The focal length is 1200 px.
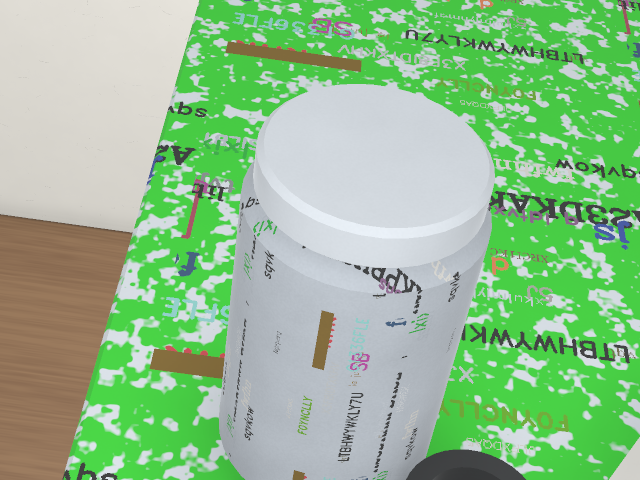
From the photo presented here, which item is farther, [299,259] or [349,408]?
[349,408]

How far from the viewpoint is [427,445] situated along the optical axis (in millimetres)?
412

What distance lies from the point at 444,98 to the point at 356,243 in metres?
0.29

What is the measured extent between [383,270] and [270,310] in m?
0.04

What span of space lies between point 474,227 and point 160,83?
1.30m

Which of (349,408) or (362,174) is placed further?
(349,408)

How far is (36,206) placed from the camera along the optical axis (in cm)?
175.8

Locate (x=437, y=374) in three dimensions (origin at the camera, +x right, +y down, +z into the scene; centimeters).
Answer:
(3.6, 4.2, 37.3)

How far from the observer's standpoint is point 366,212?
325 mm

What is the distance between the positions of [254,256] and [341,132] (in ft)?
0.14

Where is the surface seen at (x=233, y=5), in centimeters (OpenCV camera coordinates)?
(-4.6, -12.4, 63.7)

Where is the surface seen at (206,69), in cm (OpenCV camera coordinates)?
(-5.6, -8.4, 59.2)

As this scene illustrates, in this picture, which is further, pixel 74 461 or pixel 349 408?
pixel 74 461

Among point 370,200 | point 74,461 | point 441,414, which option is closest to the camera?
point 370,200

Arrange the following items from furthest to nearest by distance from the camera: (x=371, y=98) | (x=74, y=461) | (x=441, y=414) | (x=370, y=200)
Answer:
(x=441, y=414) → (x=74, y=461) → (x=371, y=98) → (x=370, y=200)

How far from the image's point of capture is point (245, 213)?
0.35 meters

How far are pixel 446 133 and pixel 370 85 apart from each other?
3.0cm

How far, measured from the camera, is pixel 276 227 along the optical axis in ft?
1.11

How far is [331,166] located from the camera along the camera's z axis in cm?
33.8

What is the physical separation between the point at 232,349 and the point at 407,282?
0.253 feet

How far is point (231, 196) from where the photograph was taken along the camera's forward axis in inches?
20.64

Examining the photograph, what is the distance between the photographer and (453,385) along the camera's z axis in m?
0.46

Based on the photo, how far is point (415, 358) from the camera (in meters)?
0.36
